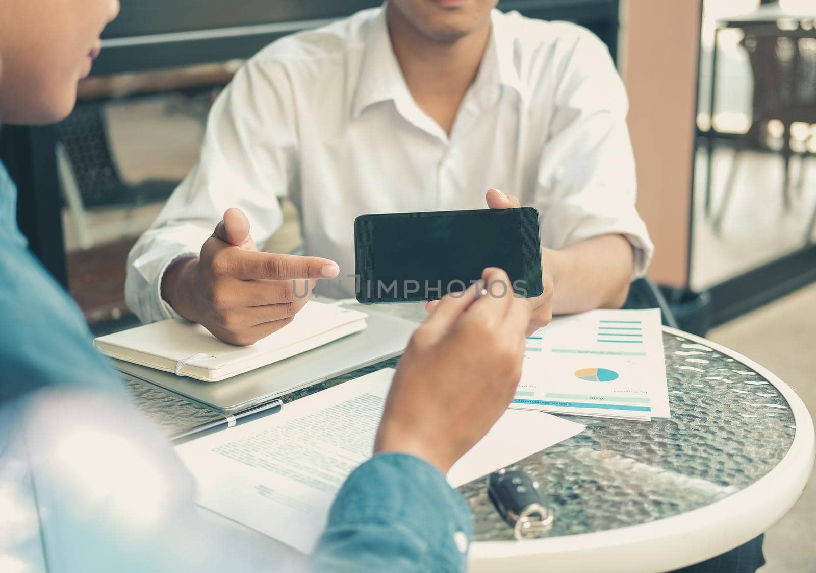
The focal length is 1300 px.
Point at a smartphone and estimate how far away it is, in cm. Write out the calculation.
Pixel: (445, 253)
Edge pixels: (356, 259), (540, 247)
Size in the image = √((540 - 356)² + (259 - 247)²) = 184 px
Physical size ≈ 14.0 cm
Distance = focal length · physical size / size in the image = 1300 · 14.0 / 184 = 98.9 cm
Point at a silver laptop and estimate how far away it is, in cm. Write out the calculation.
Pixel: (287, 370)
Edge pixels: (121, 370), (414, 329)
Size in the image = √((414 - 121)² + (370 - 329)²) = 296 px
Physical size ≈ 24.0 cm
Distance = focal length · physical size / size in the image = 1300 · 24.0 / 296 = 105.4 cm
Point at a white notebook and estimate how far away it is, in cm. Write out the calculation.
Pixel: (226, 357)
Edge pixels: (106, 355), (363, 328)
Size in the image = √((363 - 106)² + (355 - 328)²) = 258 px
Physical size ≈ 21.6 cm
Distance = focal length · physical size / size in the image = 1300 · 21.6 / 258 = 108.8 cm
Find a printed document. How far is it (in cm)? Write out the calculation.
Pixel: (323, 454)
Edge pixels: (196, 476), (578, 424)
Size in the image = √((578 - 196)² + (476 - 424)²) = 386 px
Physical size ≈ 26.7 cm
Distance = focal length · physical size / size in the image = 1300 · 26.7 / 386 = 89.9 cm
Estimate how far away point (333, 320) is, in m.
1.119
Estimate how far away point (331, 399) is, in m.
0.994
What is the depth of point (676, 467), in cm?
89.1
